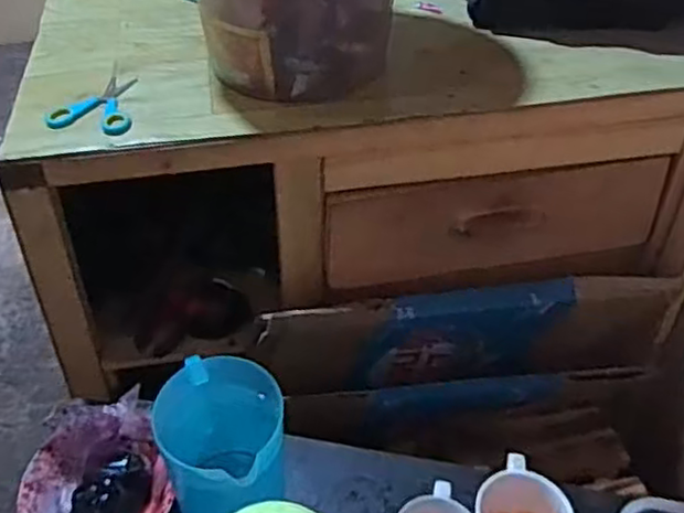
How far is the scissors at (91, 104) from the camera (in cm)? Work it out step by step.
Edge pixels: (44, 123), (132, 122)
Physical span across the view ≈ 9.9 cm
Apparent span = √((132 − 44)² + (123 − 122)²) = 88 px
Focal length ≈ 740 px
Distance = focal length × physical span / apparent span = 740 × 9.9 / 88 = 83.2 cm
